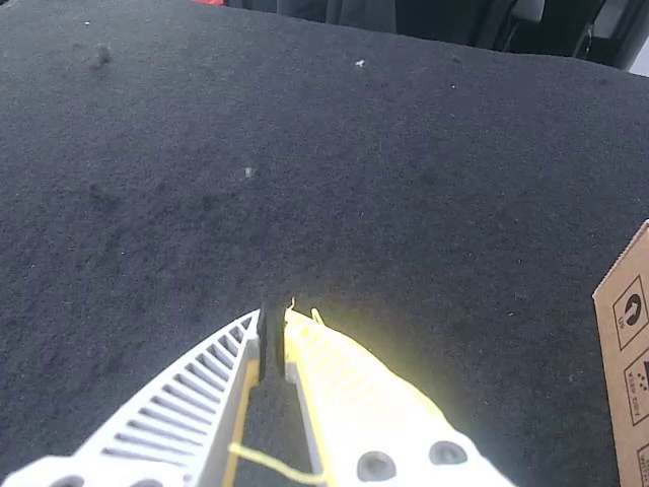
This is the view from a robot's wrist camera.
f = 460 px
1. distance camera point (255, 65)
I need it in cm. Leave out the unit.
42.3
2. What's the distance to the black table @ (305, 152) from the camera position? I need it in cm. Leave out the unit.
34.2
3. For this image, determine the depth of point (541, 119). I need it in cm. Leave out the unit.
37.2
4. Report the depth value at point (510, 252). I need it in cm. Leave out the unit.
28.4
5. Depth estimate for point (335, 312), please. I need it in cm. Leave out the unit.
25.4
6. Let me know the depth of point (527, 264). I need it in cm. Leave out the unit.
27.8
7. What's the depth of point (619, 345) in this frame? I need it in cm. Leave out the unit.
22.9
